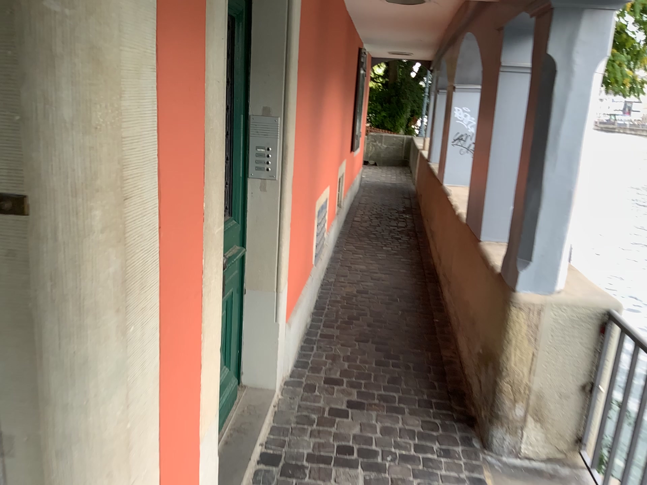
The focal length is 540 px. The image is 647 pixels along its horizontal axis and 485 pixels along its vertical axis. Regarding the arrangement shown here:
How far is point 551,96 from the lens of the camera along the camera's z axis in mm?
2061

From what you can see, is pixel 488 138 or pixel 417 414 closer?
pixel 417 414

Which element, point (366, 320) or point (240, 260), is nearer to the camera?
point (240, 260)

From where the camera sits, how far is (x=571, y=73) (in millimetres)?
2021

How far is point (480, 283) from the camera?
2.75 metres

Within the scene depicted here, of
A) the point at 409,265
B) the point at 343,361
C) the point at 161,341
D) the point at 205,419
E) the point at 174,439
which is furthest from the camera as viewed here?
the point at 409,265

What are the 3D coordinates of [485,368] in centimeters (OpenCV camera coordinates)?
(77, 58, 249)

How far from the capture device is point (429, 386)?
2.89m

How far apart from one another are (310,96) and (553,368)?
1.91 meters

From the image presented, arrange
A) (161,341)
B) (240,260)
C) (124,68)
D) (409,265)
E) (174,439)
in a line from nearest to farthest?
(124,68), (161,341), (174,439), (240,260), (409,265)

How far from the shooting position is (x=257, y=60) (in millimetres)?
2305

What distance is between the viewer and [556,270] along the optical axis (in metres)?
2.26

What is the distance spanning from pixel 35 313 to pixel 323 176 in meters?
3.21

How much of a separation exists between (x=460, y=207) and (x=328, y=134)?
113 centimetres

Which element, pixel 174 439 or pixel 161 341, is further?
pixel 174 439

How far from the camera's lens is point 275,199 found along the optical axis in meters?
2.54

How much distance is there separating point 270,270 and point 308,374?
70 centimetres

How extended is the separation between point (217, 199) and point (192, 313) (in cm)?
32

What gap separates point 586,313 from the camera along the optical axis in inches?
87.1

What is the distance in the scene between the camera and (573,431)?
7.75 ft

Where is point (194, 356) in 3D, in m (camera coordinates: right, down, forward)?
(-0.30, 0.28, 1.32)

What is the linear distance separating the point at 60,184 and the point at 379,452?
6.41 feet

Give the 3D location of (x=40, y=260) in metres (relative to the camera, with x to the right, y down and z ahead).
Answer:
(-0.42, 0.03, 0.81)
